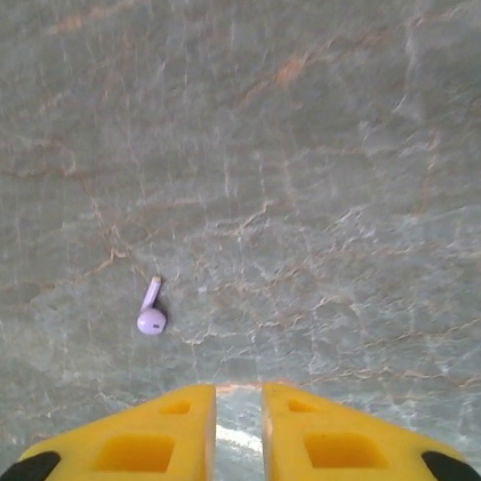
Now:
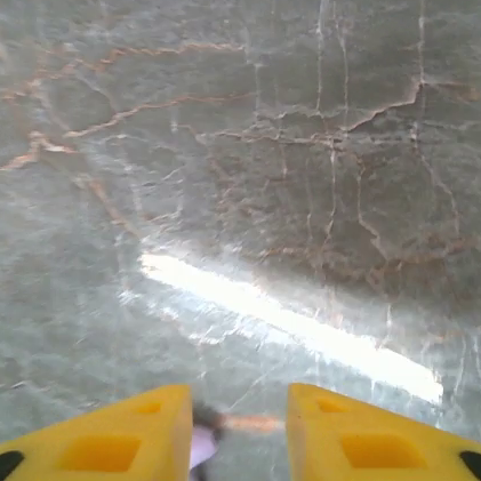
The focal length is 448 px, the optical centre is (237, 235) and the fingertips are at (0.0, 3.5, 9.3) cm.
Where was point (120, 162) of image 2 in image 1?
[151, 256]
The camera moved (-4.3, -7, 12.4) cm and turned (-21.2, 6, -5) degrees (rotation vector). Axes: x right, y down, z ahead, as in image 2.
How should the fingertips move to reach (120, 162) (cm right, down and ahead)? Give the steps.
Match in image 1: (151, 256)
Lens distortion: small
With the camera's turn undone = (151, 256) rotated by (21.2, -6, 5) degrees = (100, 72)
Disparity in y = 72 - 162 = -90 px
Pixels from centre = 72 - 235 = -163 px
Depth = (focal length * move down - pixels from centre * move ahead) / disparity = (448 * (-7) - (-163) * 12.4) / (-90) = (-3136 - (-2021.2)) / (-90) = -1114.8 / (-90) = 12.4 cm
Right of the camera = (x - centre x) * depth / focal length = (120 - 237) * 12.4 / 448 = -3.2 cm
Down from the camera = (y - centre y) * depth / focal length = (162 - 235) * 12.4 / 448 = -2.0 cm
From the fingertips = (right, down, depth) - fingertips = (-3.2, -2.0, 12.4) - (0.0, 3.5, 9.3) = (-3.2, -5.5, 3.1) cm
Is that point where the fingertips would close? no
